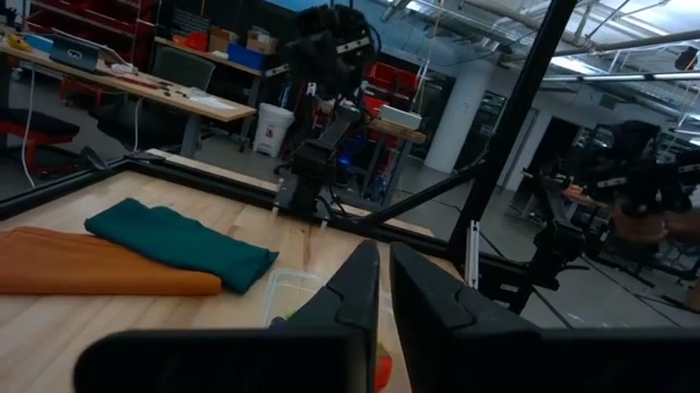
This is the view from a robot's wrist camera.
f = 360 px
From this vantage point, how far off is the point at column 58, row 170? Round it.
243 cm
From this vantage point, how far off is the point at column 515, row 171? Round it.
520 cm
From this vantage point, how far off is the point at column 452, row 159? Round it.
534 cm
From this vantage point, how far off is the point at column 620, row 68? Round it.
471 cm
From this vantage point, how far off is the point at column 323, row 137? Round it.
74 cm
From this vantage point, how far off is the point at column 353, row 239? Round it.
76 cm
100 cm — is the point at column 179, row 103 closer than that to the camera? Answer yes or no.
no
